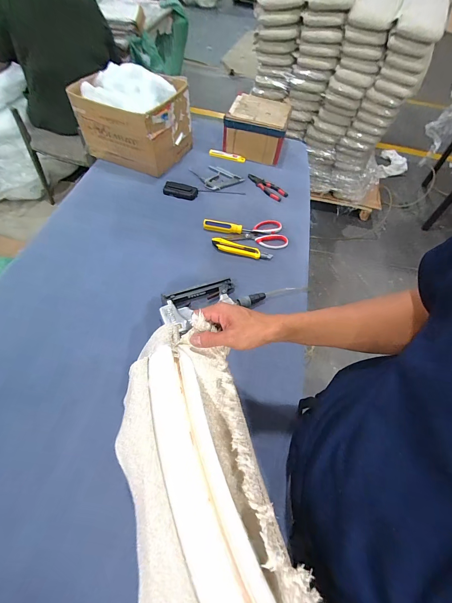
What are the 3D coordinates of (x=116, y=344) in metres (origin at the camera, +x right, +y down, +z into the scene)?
(-0.236, 0.094, 0.593)

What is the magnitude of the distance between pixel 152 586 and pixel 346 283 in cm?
164.4

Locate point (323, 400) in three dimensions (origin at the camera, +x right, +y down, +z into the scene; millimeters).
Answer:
(152, 155, 429)

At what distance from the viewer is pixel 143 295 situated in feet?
2.225

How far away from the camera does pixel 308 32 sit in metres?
1.358

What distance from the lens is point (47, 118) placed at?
60.61 inches

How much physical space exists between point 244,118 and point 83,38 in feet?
3.639

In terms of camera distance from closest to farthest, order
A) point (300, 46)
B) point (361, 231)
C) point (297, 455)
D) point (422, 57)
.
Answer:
point (297, 455) → point (422, 57) → point (300, 46) → point (361, 231)

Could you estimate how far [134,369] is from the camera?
1.362ft

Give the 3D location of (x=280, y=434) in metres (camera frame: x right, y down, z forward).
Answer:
(0.106, 0.260, 0.535)

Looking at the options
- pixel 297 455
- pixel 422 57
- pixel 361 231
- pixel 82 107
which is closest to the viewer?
pixel 297 455

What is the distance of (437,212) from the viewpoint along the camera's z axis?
6.964 ft

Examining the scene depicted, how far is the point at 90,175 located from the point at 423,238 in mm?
2347

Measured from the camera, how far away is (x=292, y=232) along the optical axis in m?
0.831

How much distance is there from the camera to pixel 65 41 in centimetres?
133.5

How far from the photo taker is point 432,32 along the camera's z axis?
1.201 meters

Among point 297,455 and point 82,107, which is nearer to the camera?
point 297,455

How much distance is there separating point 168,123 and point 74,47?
104.5cm

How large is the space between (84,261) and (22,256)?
19.4 cm

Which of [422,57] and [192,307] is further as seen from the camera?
[422,57]

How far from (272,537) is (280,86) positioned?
1.968 m

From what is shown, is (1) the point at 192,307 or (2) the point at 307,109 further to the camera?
(2) the point at 307,109

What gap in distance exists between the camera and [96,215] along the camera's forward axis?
0.817m
